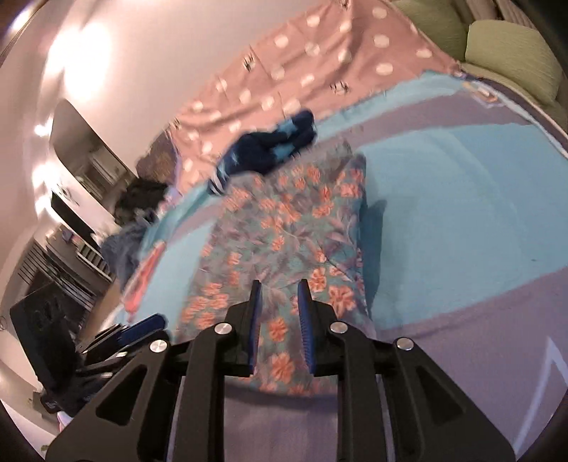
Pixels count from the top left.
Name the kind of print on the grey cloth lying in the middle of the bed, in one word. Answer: Floral
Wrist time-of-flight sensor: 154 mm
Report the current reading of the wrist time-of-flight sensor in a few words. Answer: 154 mm
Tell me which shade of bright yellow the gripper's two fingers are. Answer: They're black, not yellow.
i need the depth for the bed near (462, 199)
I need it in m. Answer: about 0.155 m
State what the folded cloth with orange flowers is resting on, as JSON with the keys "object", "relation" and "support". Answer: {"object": "folded cloth with orange flowers", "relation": "on", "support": "bed"}
